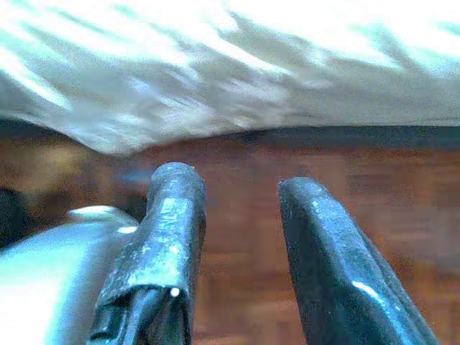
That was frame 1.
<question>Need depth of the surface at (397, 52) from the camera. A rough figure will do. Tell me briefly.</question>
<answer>Somewhere near 331 mm.</answer>
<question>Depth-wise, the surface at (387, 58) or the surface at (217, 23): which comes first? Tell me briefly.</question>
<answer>The surface at (217, 23).</answer>
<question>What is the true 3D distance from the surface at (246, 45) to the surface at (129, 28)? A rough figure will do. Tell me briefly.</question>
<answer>About 114 mm, straight-line.</answer>
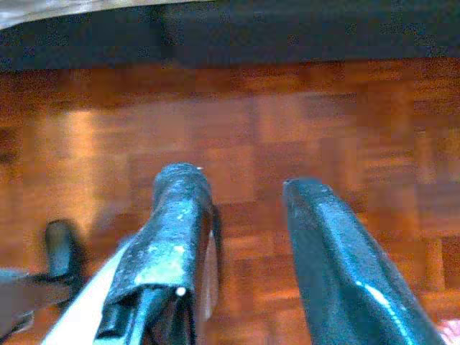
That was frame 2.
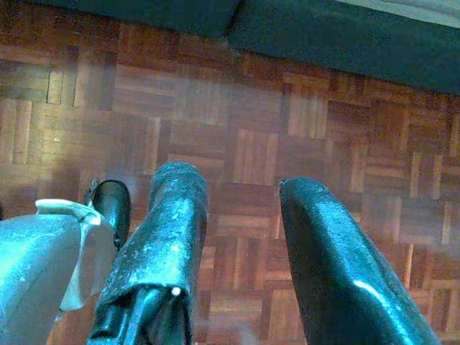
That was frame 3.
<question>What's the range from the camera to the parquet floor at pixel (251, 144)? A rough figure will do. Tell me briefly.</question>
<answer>It's roughly 712 mm from the lens.</answer>
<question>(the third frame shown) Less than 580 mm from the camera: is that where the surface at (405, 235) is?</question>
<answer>no</answer>
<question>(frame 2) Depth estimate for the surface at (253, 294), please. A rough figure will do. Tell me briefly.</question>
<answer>The camera is 685 mm from the surface at (253, 294).</answer>
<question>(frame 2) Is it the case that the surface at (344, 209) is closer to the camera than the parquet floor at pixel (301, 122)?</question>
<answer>yes</answer>
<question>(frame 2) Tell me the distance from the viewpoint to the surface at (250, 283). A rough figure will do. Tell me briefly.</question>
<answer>That's 683 mm.</answer>
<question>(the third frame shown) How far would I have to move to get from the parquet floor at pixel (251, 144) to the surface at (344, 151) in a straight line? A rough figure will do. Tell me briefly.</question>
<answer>Estimated: 264 mm.</answer>
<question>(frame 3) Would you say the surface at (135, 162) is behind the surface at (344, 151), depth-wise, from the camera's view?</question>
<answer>no</answer>
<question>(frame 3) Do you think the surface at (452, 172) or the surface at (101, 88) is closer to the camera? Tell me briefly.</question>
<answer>Looks like the surface at (101, 88).</answer>
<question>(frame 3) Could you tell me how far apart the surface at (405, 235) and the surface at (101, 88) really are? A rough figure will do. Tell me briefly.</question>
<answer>Best guess: 904 mm.</answer>
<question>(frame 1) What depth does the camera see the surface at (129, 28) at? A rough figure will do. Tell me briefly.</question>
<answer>Roughly 270 mm from the viewpoint.</answer>
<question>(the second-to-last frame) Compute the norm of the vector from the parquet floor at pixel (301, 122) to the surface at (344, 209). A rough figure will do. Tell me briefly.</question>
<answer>Best guess: 682 mm.</answer>
